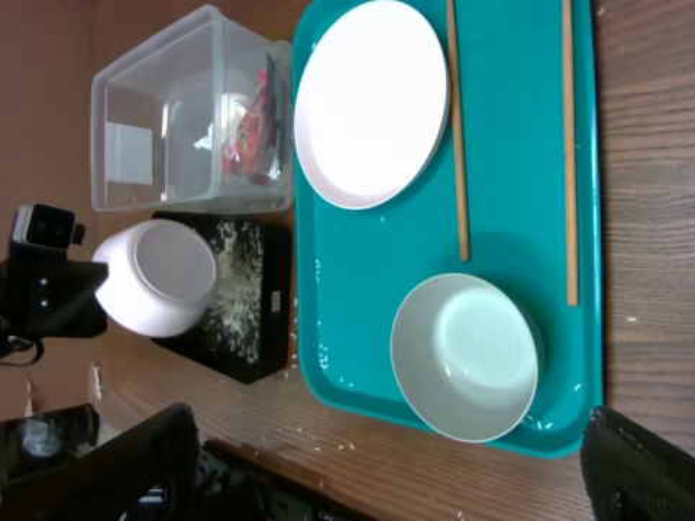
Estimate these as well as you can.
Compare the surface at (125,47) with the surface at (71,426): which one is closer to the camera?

the surface at (125,47)

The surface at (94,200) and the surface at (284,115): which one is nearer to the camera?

the surface at (284,115)

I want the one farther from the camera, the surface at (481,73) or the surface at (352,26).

the surface at (352,26)

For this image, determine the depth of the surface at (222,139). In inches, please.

17.7 inches

